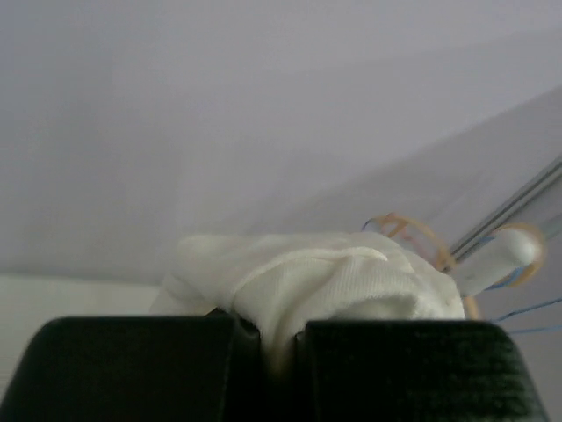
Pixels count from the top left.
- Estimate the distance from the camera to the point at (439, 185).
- 73.1cm
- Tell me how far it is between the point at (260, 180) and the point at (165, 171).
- 15.6cm
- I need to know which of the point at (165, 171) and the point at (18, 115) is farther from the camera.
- The point at (165, 171)
